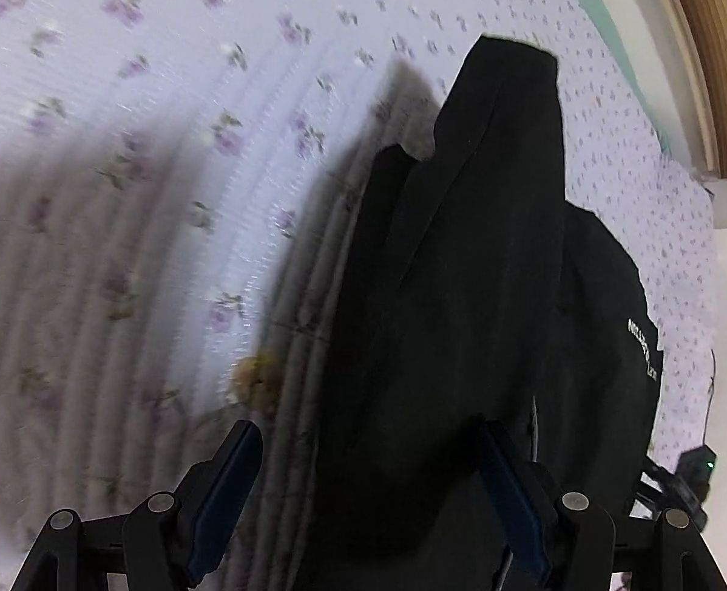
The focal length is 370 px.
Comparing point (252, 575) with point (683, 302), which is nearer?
point (252, 575)

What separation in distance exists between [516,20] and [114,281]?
41.6cm

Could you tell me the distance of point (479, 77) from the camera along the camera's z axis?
0.449 ft

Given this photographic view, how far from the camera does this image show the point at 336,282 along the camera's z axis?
0.151 m

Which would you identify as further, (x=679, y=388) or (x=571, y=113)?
(x=679, y=388)

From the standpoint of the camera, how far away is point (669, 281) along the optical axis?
0.628 metres

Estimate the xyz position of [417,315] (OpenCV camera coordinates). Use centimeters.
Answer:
(1.7, 0.6, 11.4)

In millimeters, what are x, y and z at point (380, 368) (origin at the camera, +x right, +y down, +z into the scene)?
(5, 22, 109)

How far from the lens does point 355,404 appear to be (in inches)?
4.30

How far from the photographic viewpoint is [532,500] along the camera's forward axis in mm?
72

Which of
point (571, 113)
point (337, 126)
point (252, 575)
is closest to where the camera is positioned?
point (252, 575)

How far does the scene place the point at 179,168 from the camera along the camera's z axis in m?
0.112

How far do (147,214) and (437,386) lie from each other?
10.8 cm

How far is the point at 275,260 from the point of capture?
135 millimetres

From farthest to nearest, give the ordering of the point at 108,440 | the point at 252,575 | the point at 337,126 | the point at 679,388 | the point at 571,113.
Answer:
the point at 679,388
the point at 571,113
the point at 337,126
the point at 252,575
the point at 108,440

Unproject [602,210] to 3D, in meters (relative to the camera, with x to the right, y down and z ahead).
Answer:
(0.312, -0.118, 0.410)

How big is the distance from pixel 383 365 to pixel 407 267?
3.1cm

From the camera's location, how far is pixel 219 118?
12.2cm

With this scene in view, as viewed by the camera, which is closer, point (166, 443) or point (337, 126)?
point (166, 443)

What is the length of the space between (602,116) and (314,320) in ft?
1.771

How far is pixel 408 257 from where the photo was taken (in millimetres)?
118

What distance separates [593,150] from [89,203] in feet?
1.684

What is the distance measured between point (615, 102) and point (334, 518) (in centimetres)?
69.0
